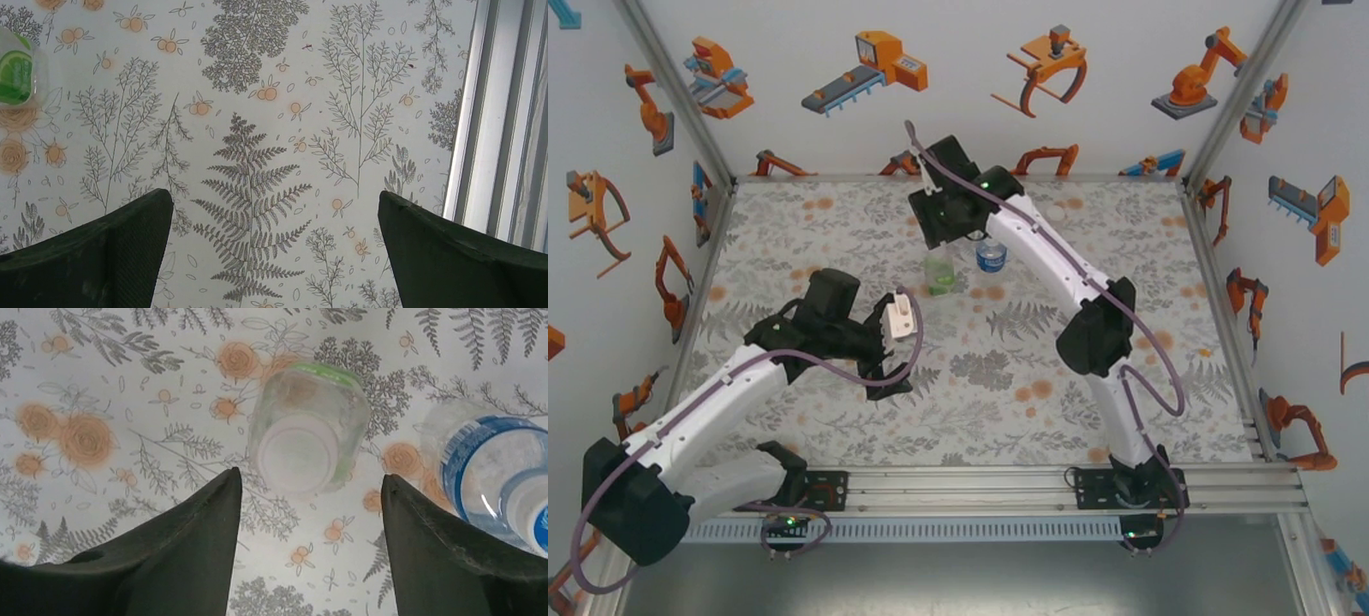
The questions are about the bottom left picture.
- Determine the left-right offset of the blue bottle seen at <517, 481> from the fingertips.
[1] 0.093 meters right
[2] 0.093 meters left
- 1
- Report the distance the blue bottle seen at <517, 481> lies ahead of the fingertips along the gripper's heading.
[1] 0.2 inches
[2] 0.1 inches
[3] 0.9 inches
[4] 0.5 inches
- 3
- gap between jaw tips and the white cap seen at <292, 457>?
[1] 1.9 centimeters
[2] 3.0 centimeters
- 2
